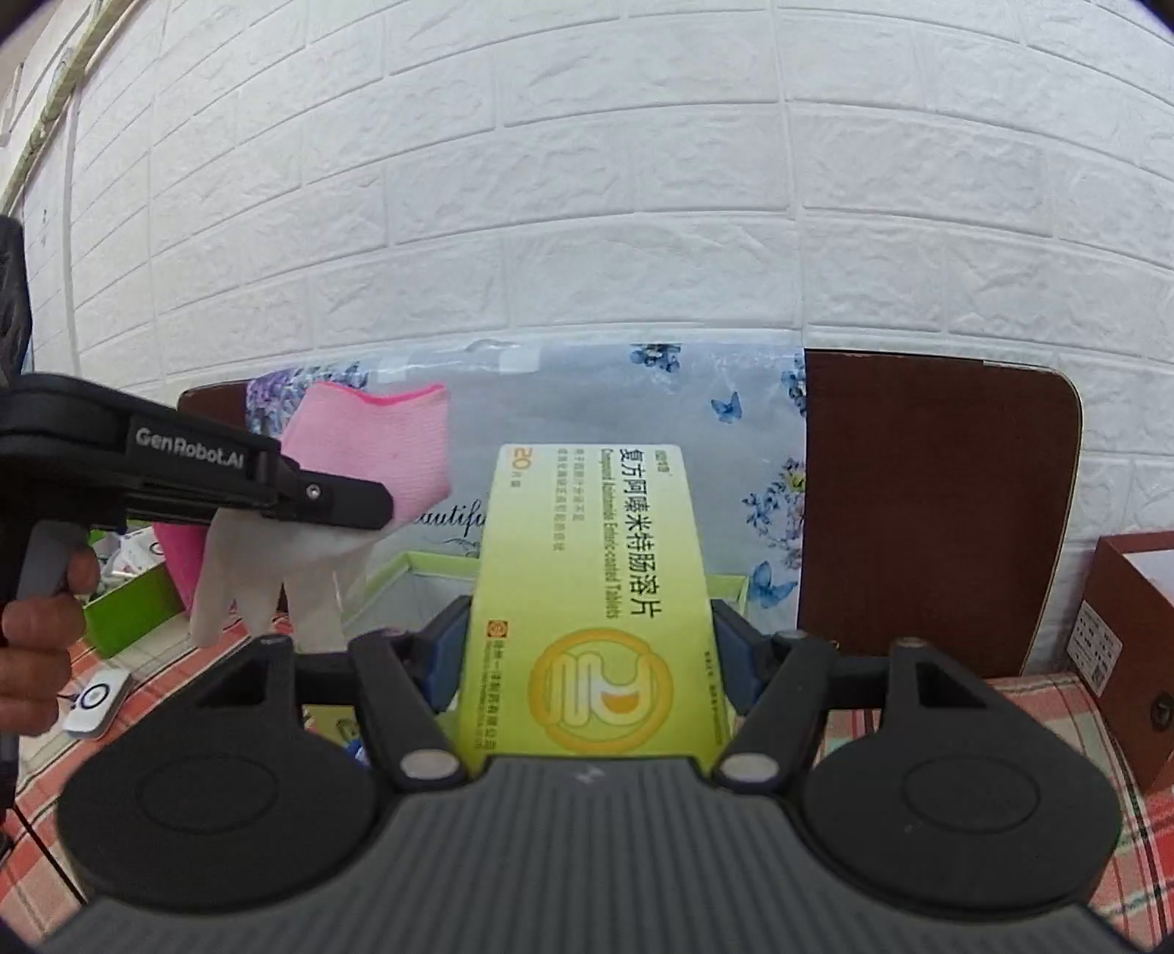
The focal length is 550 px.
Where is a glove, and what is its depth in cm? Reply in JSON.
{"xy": [375, 448], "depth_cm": 20.5}
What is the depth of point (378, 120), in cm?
34.8
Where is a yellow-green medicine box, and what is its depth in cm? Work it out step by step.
Pixel: (595, 588)
Endpoints: (471, 607), (709, 605)
Span in pixels = √((709 − 471)² + (607 − 605)²) = 238 px
Actual span ≈ 5.8 cm
Depth = focal length × actual span / span in pixels = 550 × 5.8 / 238 = 13.4 cm
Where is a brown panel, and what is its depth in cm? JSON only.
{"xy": [932, 507], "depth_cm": 31.1}
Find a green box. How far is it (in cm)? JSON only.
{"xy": [133, 610], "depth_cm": 45.1}
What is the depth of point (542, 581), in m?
0.134
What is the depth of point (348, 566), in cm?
19.6
